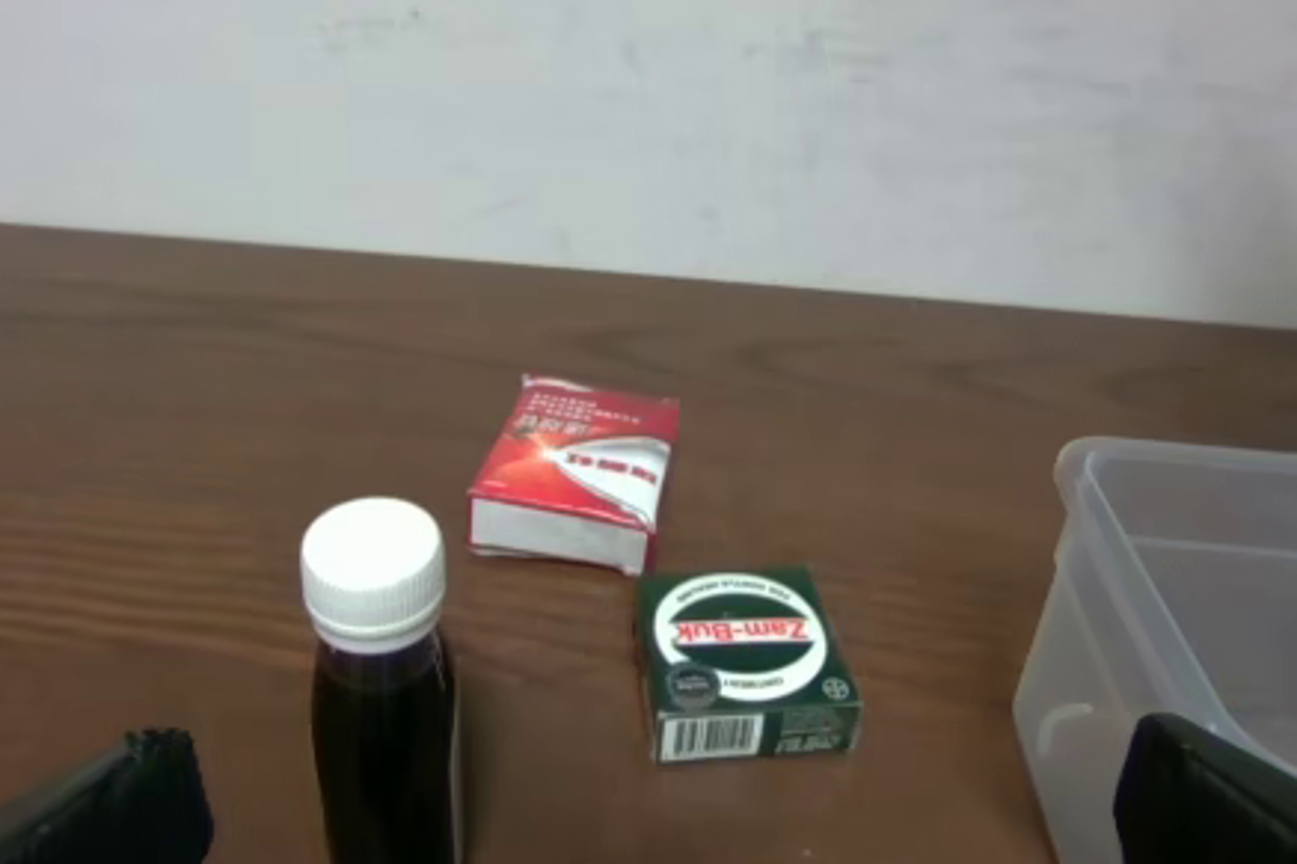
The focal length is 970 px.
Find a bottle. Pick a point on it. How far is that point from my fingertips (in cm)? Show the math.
Where the fingertips would meet: at (630, 772), depth ≈ 9.5 cm
Bottle: at (384, 705), depth ≈ 20.7 cm
Forward = object depth - fingertip depth = 20.7 - 9.5 = 11.2 cm
Right of the fingertips ≈ -5.4 cm
Down from the fingertips ≈ 2.5 cm
Total distance = √(forward² + right² + down²) = √(11.2² + (-5.4)² + 2.5²) = 12.7 cm
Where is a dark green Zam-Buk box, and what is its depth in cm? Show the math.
Location: (755, 696)
Opposite edges: (644, 671), (842, 657)
Span in pixels = √((842 - 644)² + (671 - 657)²) = 198 px
True span ≈ 6.3 cm
Distance from the camera = focal length × true span / span in pixels = 970 × 6.3 / 198 = 30.9 cm
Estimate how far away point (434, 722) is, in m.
0.219
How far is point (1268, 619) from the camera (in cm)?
31.3
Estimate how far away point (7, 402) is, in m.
0.443
